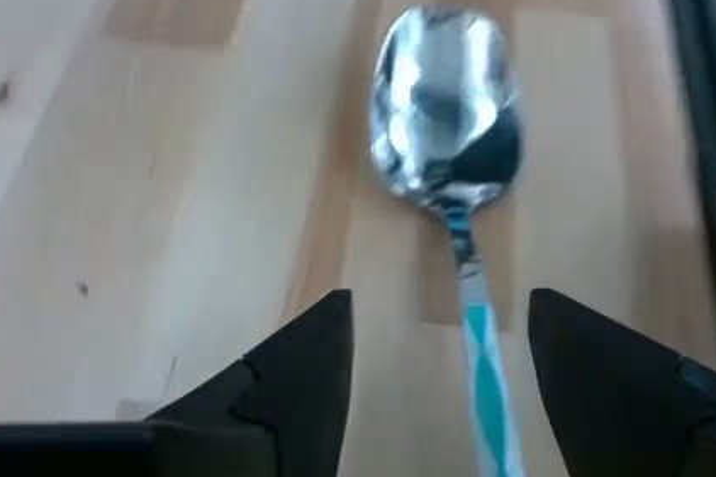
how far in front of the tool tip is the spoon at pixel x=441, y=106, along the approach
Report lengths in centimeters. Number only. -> 4.5
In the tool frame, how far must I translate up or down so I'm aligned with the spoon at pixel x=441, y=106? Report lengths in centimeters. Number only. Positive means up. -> 3.5
